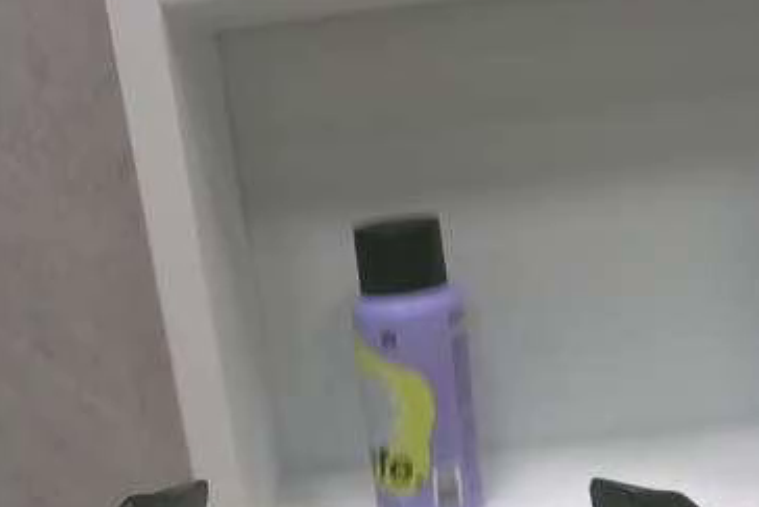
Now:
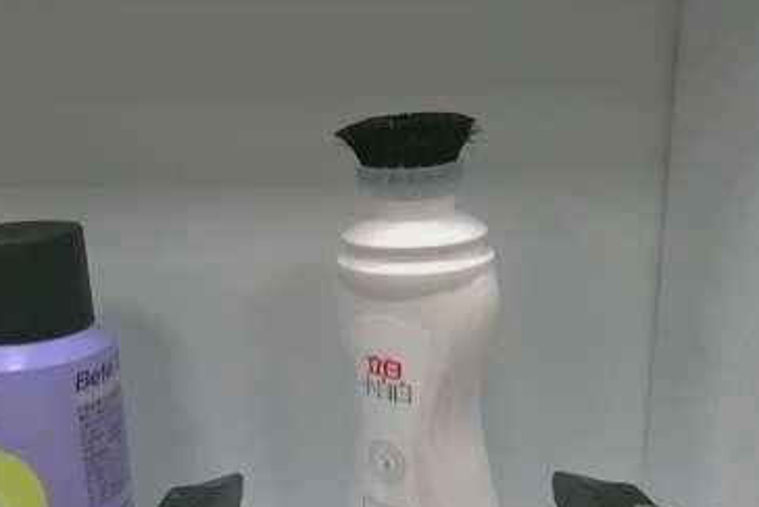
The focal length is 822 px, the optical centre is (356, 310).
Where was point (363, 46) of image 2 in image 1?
[601, 73]
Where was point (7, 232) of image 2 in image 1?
[388, 225]
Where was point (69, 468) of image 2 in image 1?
[446, 380]
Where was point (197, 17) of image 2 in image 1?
[479, 66]
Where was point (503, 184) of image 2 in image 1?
[712, 164]
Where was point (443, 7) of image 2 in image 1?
[658, 37]
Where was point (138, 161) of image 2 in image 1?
[441, 174]
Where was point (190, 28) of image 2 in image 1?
[475, 74]
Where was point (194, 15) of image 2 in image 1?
[478, 65]
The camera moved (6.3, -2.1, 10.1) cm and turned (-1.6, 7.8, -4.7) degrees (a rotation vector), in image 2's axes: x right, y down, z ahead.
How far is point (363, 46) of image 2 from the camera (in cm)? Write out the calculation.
Match in image 1: (601, 73)
Lens distortion: small
Corrected for the turn = (601, 73) rotated by (1.6, -7.8, 4.7) degrees = (504, 72)
Parallax in x = 504 − 363 = 141 px
Pixels from centre = 504 − 356 = 148 px
Depth = (focal length × move right − pixels from centre × move ahead) ÷ parallax = (822 × 6.3 − 148 × 10.1) ÷ 141 = (5178.6 − 1494.8) ÷ 141 = 3683.8 ÷ 141 = 26.1 cm
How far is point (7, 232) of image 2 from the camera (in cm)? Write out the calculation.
Match in image 1: (388, 225)
Lens distortion: small
Corrected for the turn = (388, 225) rotated by (1.6, -7.8, 4.7) degrees = (284, 200)
Parallax in x = 284 − 7 = 277 px
Pixels from centre = 284 − 356 = -72 px
Depth = (focal length × move right − pixels from centre × move ahead) ÷ parallax = (822 × 6.3 − (-72) × 10.1) ÷ 277 = (5178.6 − (-727.2)) ÷ 277 = 5905.8 ÷ 277 = 21.3 cm
